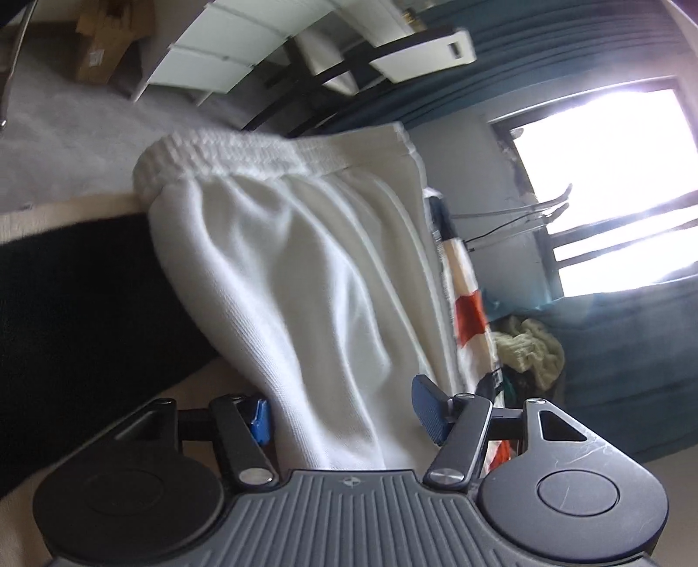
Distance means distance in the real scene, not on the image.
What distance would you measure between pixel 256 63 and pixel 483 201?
1.321 m

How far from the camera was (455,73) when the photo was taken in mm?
1362

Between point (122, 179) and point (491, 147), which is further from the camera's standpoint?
point (491, 147)

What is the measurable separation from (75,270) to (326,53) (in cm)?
144.2

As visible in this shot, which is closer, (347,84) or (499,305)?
(347,84)

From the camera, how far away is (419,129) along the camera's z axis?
64.80 inches

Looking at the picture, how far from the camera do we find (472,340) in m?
0.655

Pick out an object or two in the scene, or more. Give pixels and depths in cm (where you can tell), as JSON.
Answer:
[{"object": "elastic waistband", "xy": [227, 157], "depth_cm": 16.4}, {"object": "cardboard box", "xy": [109, 39]}]

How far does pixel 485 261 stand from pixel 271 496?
1.843m

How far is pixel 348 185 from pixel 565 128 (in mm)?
1910

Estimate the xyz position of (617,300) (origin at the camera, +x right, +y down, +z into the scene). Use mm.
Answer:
(1437, -21, 1350)

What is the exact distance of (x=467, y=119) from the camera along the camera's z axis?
1527mm

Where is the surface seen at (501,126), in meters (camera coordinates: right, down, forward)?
(0.846, -1.027, 1.533)

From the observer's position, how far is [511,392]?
1.346 metres

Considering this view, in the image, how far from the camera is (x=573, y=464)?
0.056 meters

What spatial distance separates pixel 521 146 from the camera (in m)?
1.562

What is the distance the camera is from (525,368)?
4.522 feet

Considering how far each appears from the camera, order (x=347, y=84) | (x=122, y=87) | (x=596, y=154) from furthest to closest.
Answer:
(x=596, y=154) → (x=347, y=84) → (x=122, y=87)
